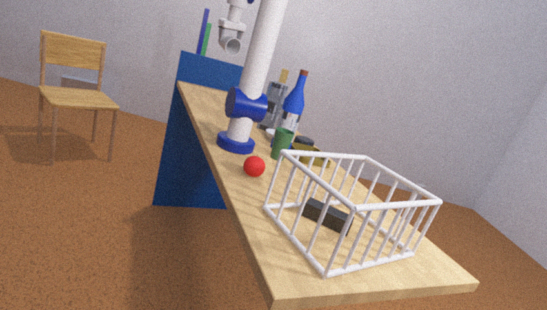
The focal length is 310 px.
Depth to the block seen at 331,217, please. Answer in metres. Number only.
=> 0.720
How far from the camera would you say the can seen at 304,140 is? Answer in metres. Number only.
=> 1.265
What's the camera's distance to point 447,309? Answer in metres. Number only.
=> 2.000
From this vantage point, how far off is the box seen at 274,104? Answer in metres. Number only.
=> 1.318
